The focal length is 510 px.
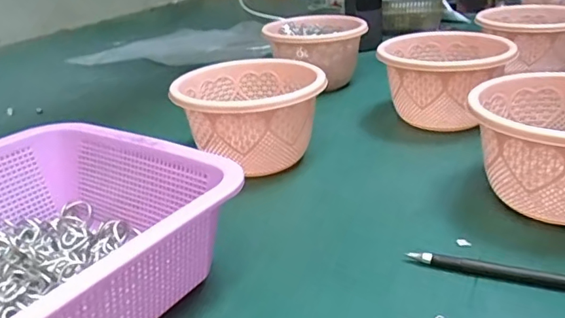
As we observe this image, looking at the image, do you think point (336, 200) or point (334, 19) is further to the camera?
point (334, 19)

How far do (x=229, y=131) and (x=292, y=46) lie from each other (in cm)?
25.2

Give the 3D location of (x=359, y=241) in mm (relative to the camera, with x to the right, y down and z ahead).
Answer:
(59, 63, 393)

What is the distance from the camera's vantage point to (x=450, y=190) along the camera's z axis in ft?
1.48

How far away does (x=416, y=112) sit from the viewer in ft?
1.80

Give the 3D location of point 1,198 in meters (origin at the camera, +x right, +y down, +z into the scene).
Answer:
(-0.215, 0.030, 0.408)

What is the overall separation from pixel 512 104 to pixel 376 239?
0.18 meters

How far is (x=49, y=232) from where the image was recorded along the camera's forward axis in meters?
0.39

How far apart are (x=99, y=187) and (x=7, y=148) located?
74mm

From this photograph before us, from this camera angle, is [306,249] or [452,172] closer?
[306,249]

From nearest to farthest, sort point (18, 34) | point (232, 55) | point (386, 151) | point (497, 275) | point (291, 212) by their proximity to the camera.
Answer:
point (497, 275) → point (291, 212) → point (386, 151) → point (232, 55) → point (18, 34)

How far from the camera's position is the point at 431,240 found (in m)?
0.38

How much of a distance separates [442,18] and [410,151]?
23.95 inches

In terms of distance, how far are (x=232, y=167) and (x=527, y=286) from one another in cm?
20.7

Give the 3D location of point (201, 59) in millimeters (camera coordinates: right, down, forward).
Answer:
(-137, -170, 873)

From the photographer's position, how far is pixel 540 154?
1.150 ft

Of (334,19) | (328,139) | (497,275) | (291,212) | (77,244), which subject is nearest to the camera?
(497,275)

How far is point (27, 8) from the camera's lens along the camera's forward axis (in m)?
1.83

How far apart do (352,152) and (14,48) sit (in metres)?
0.83

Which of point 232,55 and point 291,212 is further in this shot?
point 232,55

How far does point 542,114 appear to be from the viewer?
45.2 cm

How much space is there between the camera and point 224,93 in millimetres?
556

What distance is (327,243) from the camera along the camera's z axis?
0.40 metres
